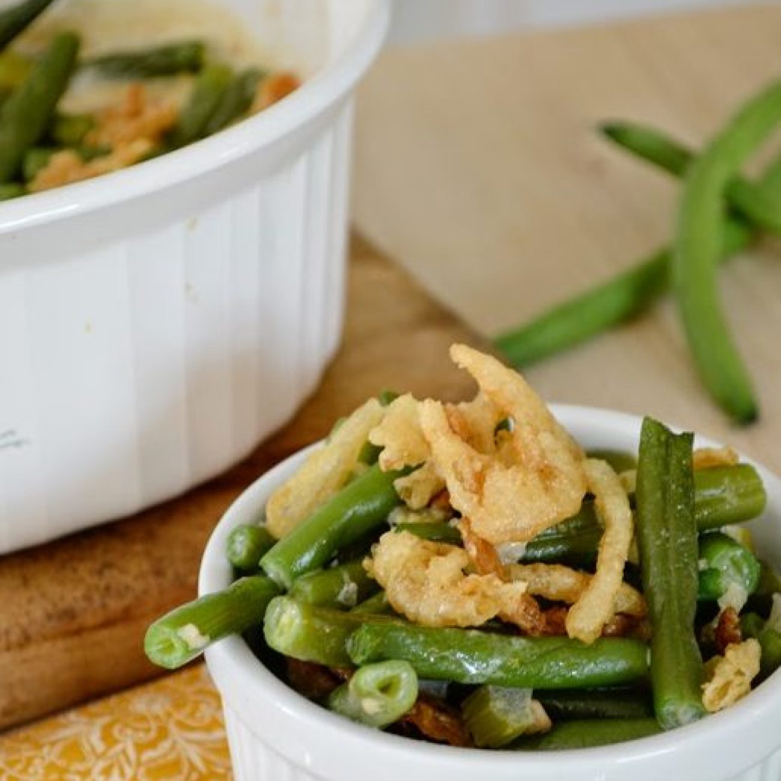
Query: What's the front-to-back distance from the green bean at 668,570 to the spot at 108,642, relative to the camera? Measure in centimetres. Answer in JSON.
Result: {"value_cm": 6.9}
Query: Quick one: depth of the golden fried onion strip at 607,554? Measure in centimetres. Answer in JSON.
Result: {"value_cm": 37.7}
Query: how far away is the crispy fried onion at 509,458 from the camera in this shot
Measure in centimetres. Answer in JSON.
Result: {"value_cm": 39.4}
